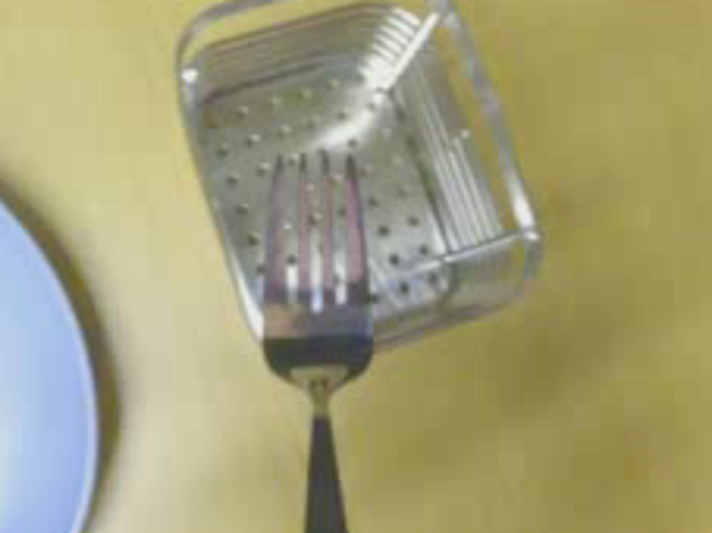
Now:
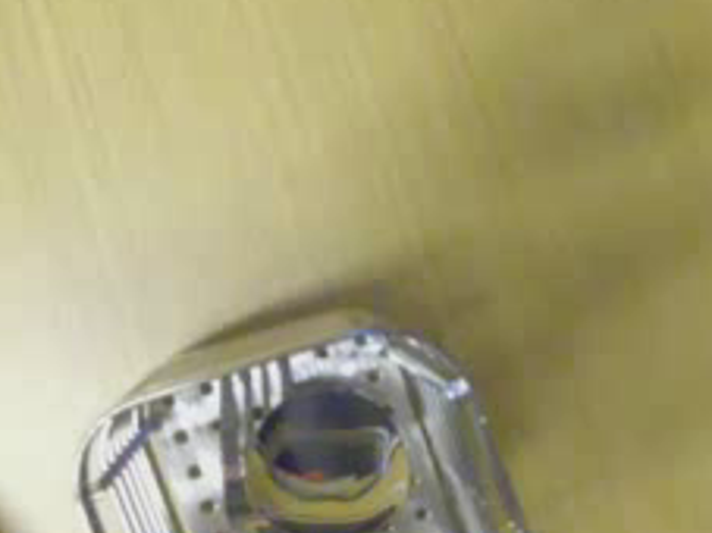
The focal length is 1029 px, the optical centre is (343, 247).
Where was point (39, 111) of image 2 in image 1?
out of view
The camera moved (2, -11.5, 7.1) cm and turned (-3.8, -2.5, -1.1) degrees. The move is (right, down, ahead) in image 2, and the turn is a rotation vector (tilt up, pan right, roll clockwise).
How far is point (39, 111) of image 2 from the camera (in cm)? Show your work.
Match in image 1: out of view, so can't triangulate
Depth: about 28.5 cm
